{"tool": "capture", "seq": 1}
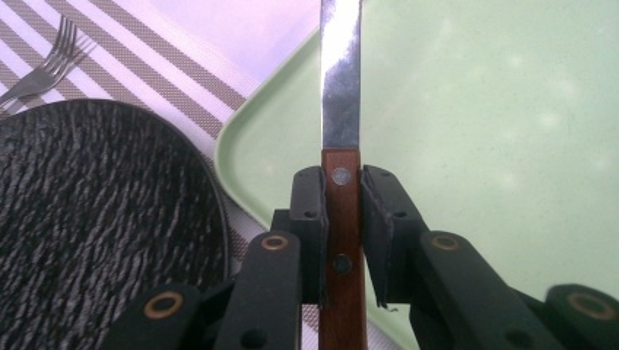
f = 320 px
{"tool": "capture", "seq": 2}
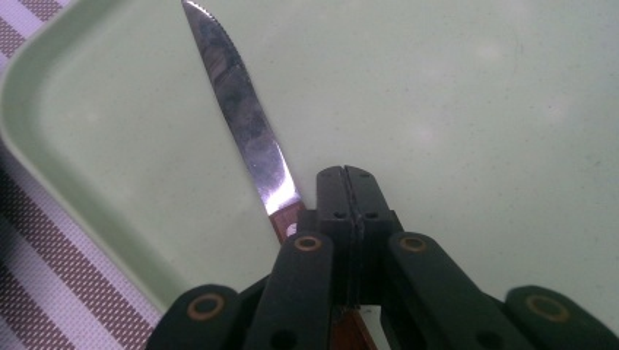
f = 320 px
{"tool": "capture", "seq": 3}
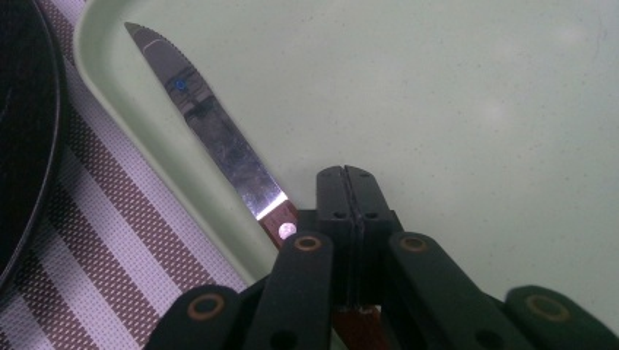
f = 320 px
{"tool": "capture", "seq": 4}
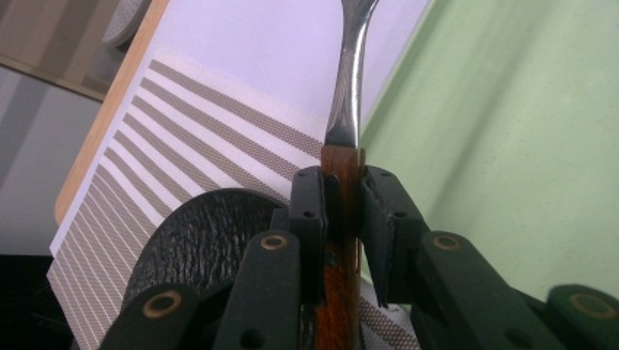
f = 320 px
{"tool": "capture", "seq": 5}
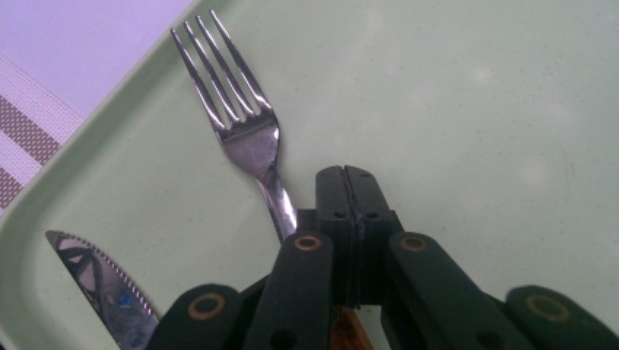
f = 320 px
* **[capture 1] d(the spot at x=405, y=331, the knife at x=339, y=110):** 11.5 centimeters
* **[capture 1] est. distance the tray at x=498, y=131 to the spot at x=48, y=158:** 27.0 centimeters
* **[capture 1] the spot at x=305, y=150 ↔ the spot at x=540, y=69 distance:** 15.2 centimeters
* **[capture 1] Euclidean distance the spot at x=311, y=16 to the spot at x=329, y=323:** 20.6 centimeters
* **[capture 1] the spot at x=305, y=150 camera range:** 18.9 centimeters
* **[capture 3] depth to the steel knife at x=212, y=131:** 12.1 centimeters
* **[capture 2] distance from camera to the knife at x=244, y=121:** 12.4 centimeters
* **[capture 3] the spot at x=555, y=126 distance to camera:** 11.5 centimeters
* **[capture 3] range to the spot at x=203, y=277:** 11.3 centimeters
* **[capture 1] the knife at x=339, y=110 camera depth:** 9.8 centimeters
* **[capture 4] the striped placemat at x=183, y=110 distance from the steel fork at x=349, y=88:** 24.9 centimeters
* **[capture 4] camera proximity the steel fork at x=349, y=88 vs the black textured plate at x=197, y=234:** the steel fork
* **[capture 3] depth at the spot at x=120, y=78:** 13.0 centimeters
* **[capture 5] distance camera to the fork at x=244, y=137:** 12.3 centimeters
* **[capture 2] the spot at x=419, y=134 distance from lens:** 11.9 centimeters
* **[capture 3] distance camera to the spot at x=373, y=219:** 7.5 centimeters
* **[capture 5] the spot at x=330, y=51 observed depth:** 13.1 centimeters
